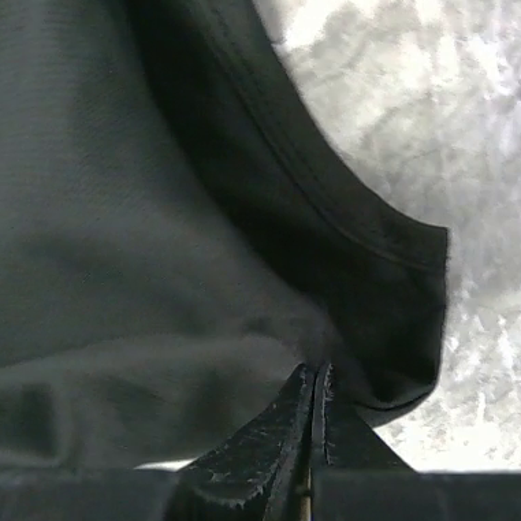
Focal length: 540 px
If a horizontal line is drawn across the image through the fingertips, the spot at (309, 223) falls above it.
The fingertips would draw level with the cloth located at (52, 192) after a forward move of 3.7 cm.
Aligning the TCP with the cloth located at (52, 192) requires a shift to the left.
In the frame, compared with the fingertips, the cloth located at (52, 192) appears higher.
